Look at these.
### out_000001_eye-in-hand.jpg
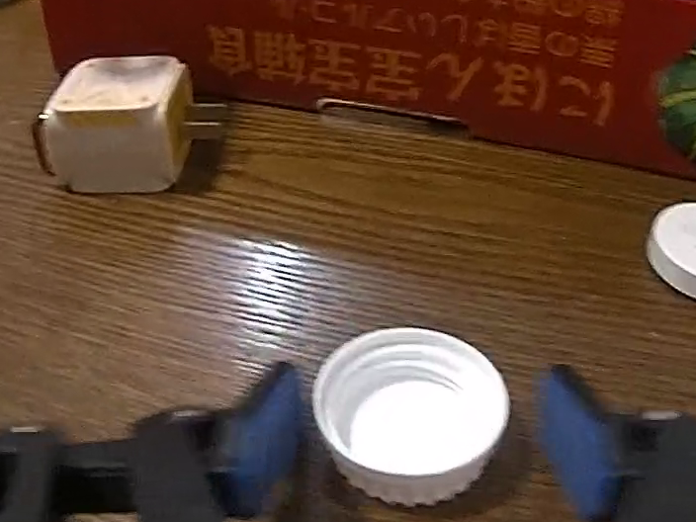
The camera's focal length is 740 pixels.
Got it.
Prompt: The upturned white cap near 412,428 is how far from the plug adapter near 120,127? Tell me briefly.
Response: 141 mm

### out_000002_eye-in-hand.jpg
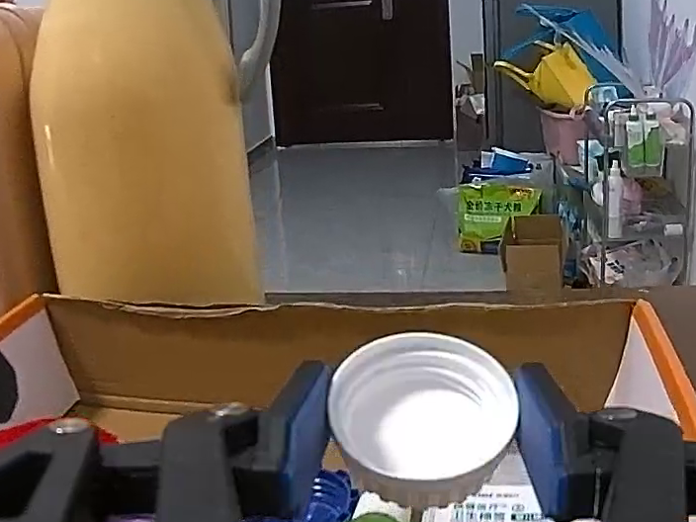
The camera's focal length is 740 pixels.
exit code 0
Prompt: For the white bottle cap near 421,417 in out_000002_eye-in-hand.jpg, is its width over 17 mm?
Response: yes

